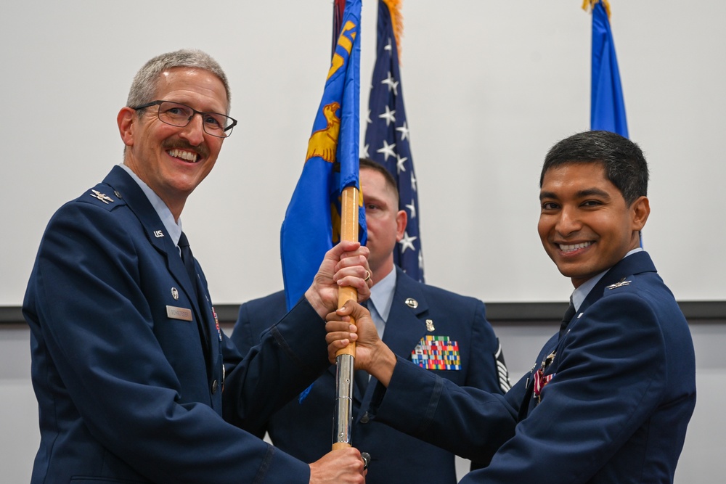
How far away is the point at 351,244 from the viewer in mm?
2531

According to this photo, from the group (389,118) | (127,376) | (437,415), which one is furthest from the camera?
(389,118)

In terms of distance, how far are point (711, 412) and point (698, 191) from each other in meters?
1.22

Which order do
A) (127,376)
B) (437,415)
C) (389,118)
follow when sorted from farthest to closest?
(389,118), (437,415), (127,376)

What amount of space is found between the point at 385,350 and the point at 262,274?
6.49 feet

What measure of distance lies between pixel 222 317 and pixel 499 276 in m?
1.56

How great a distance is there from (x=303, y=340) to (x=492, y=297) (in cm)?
203

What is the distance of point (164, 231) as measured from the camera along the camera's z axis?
229 cm

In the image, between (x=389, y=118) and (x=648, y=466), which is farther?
(x=389, y=118)

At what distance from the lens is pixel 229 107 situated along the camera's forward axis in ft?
8.51

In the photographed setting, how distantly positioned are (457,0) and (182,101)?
2.70m

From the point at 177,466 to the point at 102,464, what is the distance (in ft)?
0.60

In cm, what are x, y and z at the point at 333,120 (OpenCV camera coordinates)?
(-10, -43, 275)

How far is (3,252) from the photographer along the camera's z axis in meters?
4.34

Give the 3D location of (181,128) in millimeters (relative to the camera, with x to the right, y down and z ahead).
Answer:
(-550, -343, 2371)

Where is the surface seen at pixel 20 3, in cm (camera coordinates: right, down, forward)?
(-199, -139, 456)

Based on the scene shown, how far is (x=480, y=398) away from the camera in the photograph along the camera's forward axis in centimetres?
270

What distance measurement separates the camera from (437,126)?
4559mm

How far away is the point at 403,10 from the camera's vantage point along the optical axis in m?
4.60

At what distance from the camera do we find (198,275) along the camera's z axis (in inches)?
103

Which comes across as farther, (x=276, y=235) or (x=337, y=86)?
(x=276, y=235)

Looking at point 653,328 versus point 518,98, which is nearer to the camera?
point 653,328

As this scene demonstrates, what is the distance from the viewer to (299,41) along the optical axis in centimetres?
457
